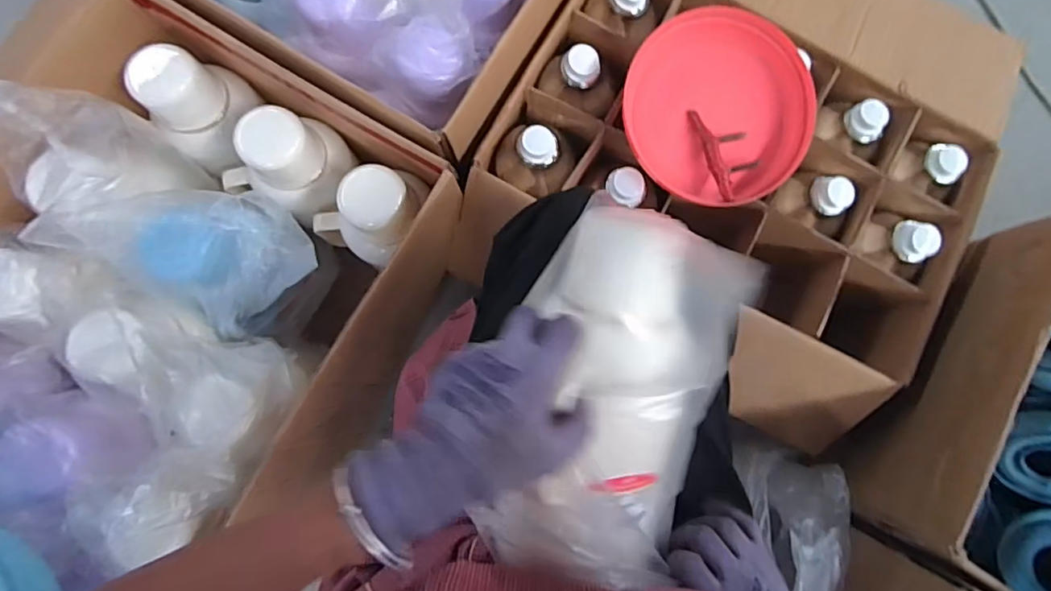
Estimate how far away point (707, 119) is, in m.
0.652
